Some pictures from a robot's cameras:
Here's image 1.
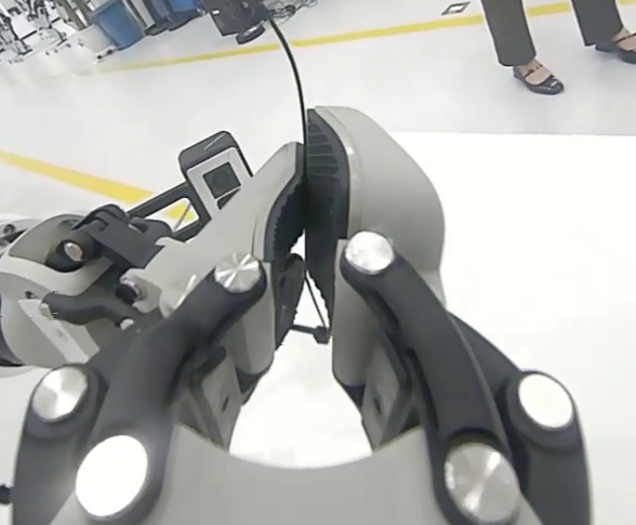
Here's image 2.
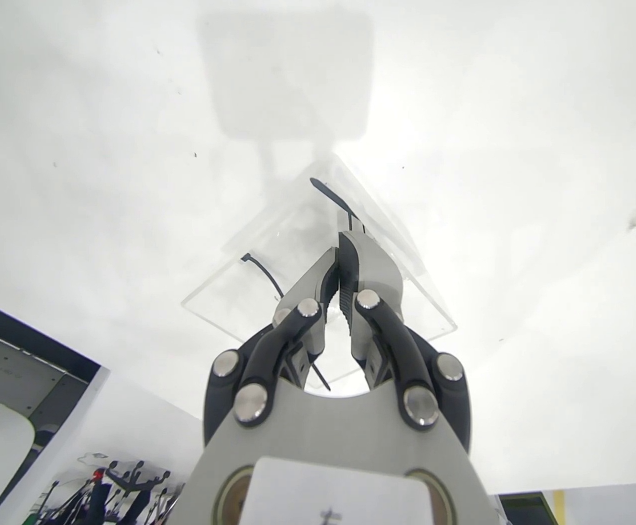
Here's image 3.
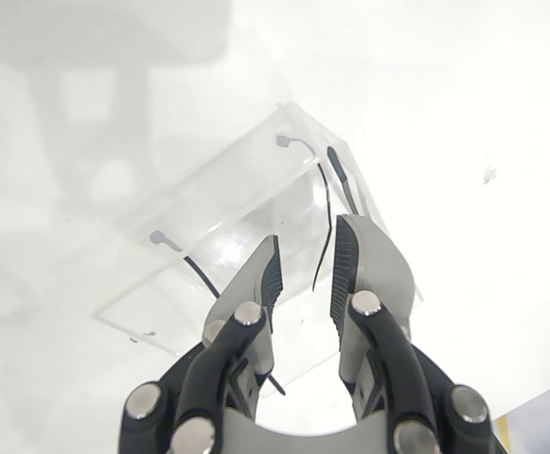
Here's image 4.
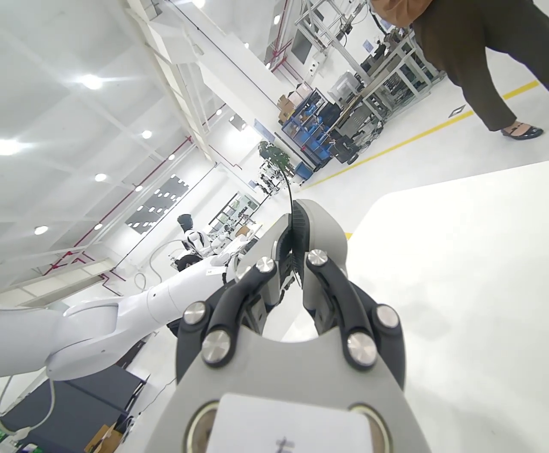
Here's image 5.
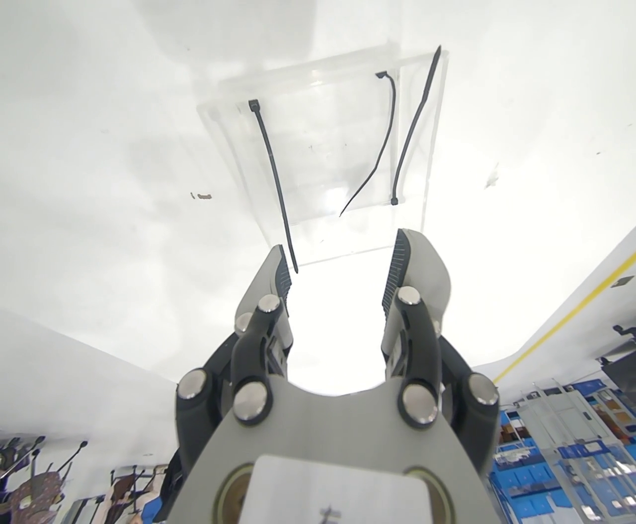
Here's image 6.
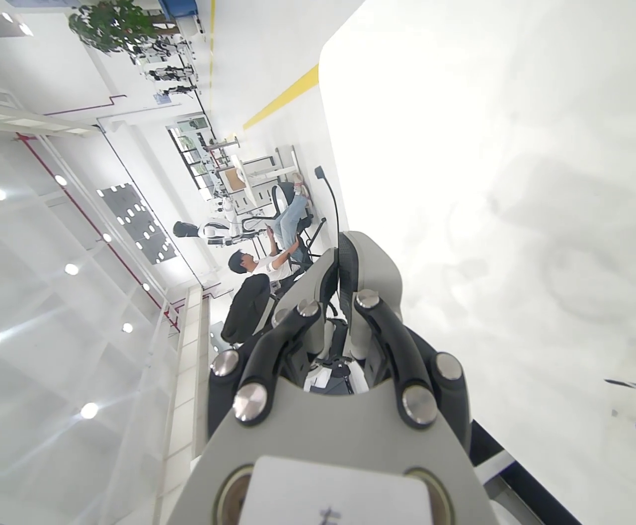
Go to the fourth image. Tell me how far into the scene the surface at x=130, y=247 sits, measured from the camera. roughly 19.1 feet
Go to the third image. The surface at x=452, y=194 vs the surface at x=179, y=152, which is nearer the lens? the surface at x=179, y=152
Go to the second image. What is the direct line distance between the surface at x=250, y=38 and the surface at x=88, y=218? roughly 0.4 feet
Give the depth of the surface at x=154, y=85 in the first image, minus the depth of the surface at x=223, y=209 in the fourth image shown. -9.3 feet
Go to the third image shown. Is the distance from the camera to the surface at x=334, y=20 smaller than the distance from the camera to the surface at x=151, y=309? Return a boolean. true
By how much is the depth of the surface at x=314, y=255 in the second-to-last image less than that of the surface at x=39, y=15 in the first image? 15.0 feet
